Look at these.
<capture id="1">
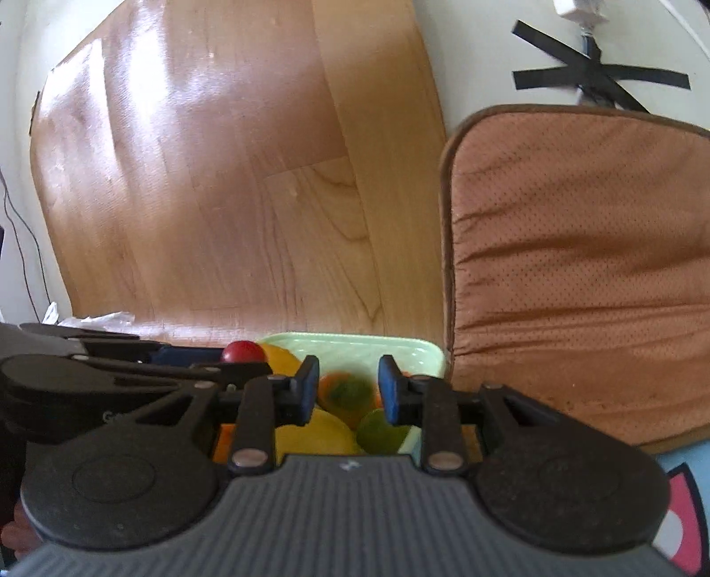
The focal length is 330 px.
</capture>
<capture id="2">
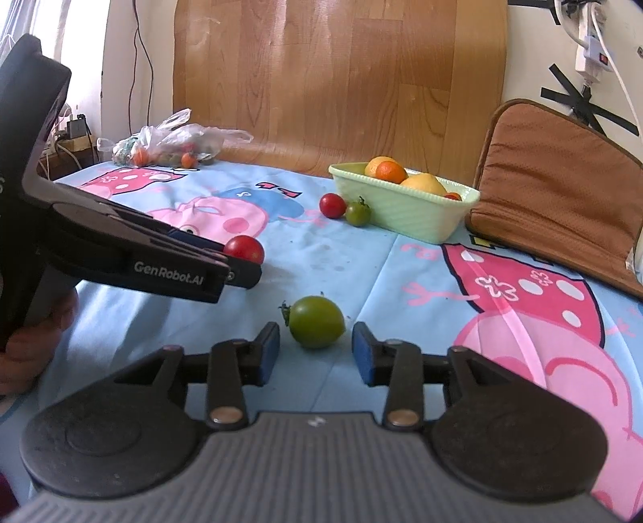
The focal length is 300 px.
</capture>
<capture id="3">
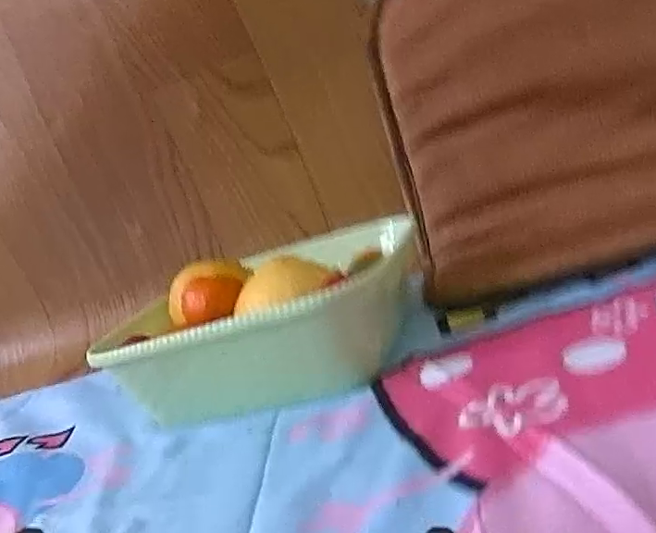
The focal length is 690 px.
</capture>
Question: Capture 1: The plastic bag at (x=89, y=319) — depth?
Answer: 39.9 cm.

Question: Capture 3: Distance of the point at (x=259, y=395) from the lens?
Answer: 33.1 cm.

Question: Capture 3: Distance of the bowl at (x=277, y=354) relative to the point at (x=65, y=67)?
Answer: 33.4 cm.

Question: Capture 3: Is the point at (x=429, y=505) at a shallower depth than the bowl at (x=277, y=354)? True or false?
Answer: True.

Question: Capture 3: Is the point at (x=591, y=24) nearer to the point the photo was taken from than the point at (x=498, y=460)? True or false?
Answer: False.

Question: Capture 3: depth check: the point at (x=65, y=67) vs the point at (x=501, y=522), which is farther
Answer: The point at (x=65, y=67).

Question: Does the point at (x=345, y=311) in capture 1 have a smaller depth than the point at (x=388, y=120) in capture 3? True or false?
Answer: True.

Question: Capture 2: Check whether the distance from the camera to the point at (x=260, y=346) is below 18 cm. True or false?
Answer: True.

